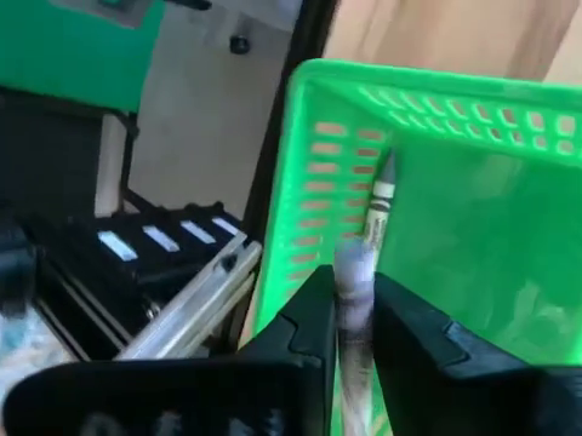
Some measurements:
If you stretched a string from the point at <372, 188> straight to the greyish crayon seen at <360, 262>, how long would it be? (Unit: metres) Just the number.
0.080
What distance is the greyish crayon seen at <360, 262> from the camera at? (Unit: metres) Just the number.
0.089
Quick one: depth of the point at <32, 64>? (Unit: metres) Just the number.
1.283
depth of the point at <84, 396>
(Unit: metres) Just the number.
0.038
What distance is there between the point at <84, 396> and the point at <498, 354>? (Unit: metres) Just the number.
0.058
